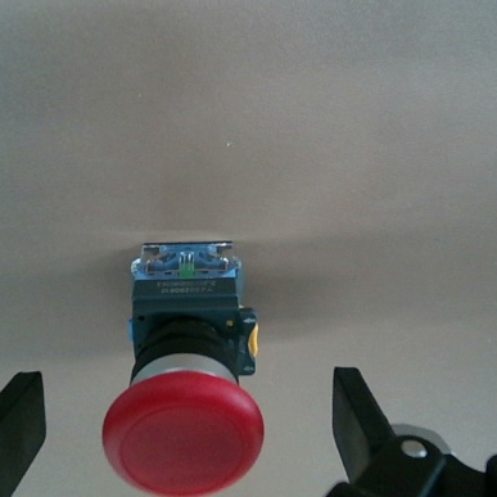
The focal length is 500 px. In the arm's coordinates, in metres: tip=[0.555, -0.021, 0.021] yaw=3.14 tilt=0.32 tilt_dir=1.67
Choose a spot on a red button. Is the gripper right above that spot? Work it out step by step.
Red button: at (183, 439)
Spot straight below the gripper: (191, 382)
Error right in the picture: about -0.001 m
Error up in the picture: about 0.016 m, after correcting for the viewing angle (in raw pixels, the point is below the landing spot)
Picture right, in the arm's axes = (cos(yaw), sin(yaw)) = (cos(3.14), sin(3.14)) = (-1.000, 0.002)
Picture up, in the arm's axes = (-sin(yaw), cos(yaw)) = (-0.002, -1.000)
Move = error right * picture right + error up * picture up = -0.001 * (-1.000, 0.002) + 0.016 * (-0.002, -1.000) = (0.001, -0.016) m
Goal = tip + move = (0.555, -0.021) + (0.001, -0.016) = (0.556, -0.037) m
Distance to move = sqrt(0.001^2 + (-0.016)^2) = 0.016 m
Lined up (within 0.02 m)? 0.016 < 0.02, so yes
